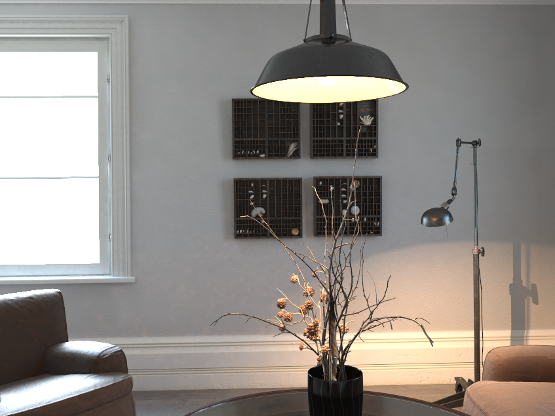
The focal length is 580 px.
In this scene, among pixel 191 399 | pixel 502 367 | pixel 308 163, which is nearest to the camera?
pixel 502 367

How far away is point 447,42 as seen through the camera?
407cm

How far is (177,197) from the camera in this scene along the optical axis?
4.00 meters

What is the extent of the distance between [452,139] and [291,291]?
155 centimetres

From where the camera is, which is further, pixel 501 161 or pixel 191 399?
pixel 501 161

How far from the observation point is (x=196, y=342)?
4007 millimetres

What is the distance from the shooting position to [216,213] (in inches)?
158

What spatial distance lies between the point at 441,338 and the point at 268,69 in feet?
9.67

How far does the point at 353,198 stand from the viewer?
159 inches

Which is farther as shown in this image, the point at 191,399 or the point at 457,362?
the point at 457,362

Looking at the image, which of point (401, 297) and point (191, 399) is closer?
point (191, 399)

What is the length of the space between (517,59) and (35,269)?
3670mm

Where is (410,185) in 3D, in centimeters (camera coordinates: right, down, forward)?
(93, -16, 408)

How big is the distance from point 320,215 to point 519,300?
5.07 feet

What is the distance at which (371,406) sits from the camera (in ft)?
7.66

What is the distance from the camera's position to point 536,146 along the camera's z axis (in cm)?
412

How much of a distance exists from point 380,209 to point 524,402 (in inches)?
68.5

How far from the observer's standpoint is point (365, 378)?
4059 millimetres

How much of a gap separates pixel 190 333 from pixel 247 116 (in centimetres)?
155

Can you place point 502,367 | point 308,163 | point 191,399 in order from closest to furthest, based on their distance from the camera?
point 502,367 < point 191,399 < point 308,163

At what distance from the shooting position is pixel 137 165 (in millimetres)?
3979

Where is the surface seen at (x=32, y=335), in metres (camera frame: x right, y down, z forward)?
(-1.32, 0.69, 3.14)

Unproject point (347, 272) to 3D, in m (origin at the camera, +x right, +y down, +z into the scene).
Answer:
(0.49, 0.45, 4.08)
